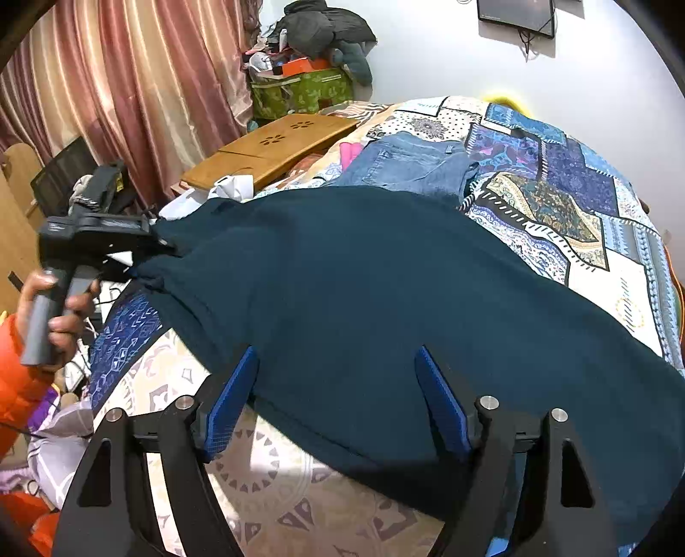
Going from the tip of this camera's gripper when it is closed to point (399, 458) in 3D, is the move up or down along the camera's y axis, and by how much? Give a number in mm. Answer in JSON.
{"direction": "down", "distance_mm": 34}

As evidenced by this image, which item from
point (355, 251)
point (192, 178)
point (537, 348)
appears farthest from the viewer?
point (192, 178)

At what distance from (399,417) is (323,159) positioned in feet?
1.764

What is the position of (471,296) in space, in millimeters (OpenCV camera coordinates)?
(86, 8, 153)

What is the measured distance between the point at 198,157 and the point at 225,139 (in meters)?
0.213

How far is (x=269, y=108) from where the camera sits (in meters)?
1.443

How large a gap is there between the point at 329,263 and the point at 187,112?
5.424 ft

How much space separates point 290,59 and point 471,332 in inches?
69.54

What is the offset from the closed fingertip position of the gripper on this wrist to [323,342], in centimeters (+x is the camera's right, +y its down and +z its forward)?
(-0.7, -0.8, 0.0)

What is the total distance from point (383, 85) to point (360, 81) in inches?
5.94

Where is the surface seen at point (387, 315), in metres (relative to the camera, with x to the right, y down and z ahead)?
(0.028, 0.017, 0.142)

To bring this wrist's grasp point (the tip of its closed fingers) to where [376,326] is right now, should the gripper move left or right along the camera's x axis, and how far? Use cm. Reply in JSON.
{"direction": "right", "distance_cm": 2.1}

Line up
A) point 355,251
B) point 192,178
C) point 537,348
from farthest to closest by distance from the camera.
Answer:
1. point 192,178
2. point 355,251
3. point 537,348

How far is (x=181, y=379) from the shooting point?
122 mm

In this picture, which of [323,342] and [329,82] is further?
[329,82]

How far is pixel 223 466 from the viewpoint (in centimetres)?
8.8

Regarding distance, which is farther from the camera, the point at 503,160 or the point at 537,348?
the point at 503,160

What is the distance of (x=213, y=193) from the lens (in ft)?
1.643

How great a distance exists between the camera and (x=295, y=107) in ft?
4.390

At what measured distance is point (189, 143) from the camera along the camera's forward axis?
1.261 meters

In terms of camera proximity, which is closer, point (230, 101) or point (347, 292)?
point (347, 292)

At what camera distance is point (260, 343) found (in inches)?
5.19

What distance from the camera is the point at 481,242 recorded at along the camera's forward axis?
0.646 feet

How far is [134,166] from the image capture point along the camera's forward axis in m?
1.072

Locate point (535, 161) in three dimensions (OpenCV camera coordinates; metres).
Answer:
(0.464, -0.285, 0.431)

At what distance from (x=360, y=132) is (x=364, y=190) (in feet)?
1.445

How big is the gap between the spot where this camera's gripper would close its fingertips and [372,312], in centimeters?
3.2
